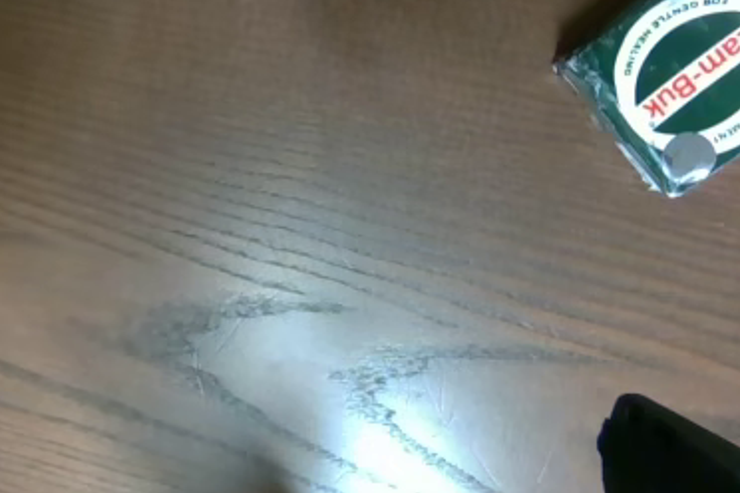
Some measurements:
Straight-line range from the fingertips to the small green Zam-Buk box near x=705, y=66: 202 mm.
